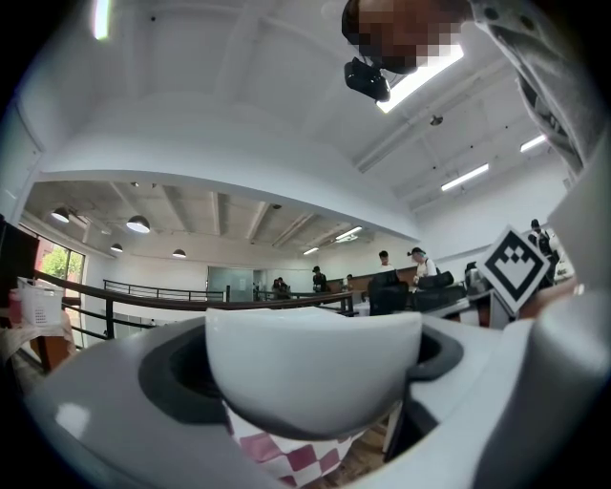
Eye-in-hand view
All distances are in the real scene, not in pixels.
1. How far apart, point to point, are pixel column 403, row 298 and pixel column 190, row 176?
2.48 m
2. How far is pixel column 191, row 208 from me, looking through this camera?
3.94 m
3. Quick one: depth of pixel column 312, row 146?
2.23 m
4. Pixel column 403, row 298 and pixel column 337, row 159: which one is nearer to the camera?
pixel column 403, row 298
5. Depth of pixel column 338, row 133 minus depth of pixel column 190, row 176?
1.06 m
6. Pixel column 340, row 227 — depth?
5.40 m
